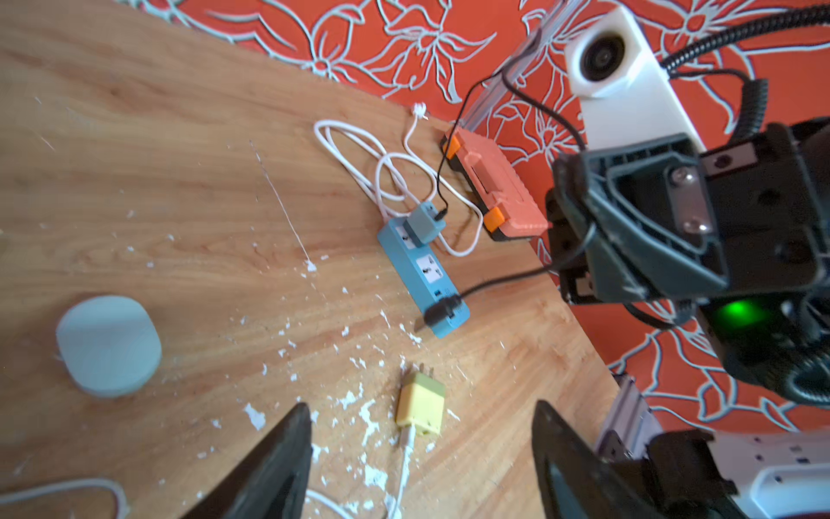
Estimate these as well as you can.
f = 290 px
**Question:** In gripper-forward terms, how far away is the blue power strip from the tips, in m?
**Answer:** 0.267

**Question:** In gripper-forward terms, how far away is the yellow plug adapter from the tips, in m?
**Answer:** 0.126

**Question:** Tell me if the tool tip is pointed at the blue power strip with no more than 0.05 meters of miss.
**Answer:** no

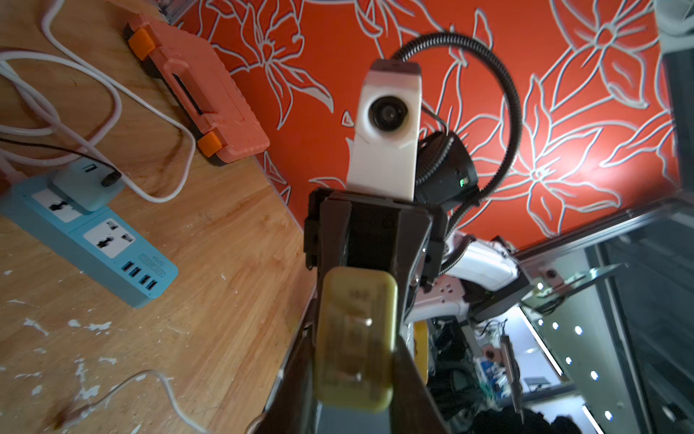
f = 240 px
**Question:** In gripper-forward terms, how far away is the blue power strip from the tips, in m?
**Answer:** 0.153

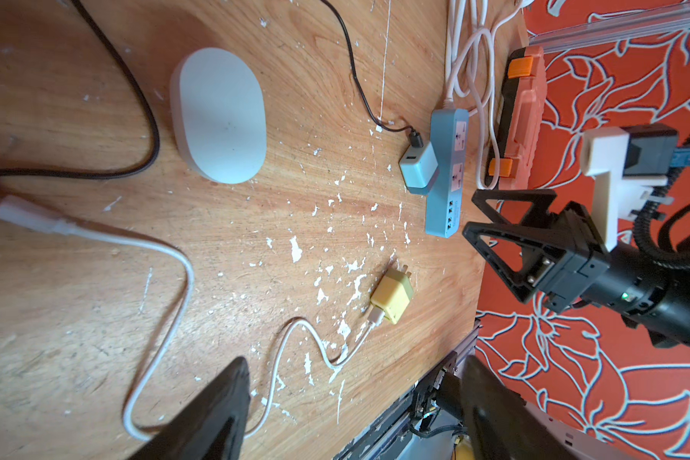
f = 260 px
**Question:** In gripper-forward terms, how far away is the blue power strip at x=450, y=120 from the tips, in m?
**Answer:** 0.272

